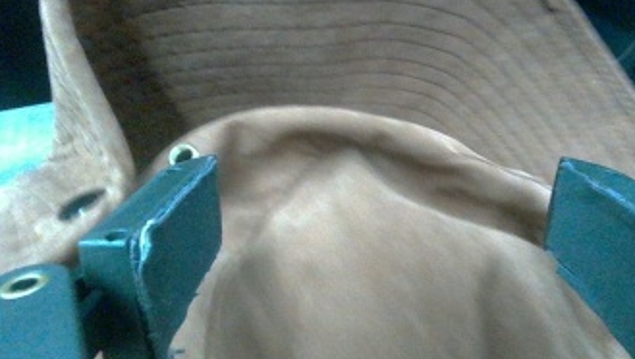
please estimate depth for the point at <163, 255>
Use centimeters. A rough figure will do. 7 cm
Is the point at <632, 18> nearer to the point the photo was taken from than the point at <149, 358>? no
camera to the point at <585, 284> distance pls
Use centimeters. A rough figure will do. 8 cm
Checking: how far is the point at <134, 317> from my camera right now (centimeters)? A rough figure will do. 7 cm
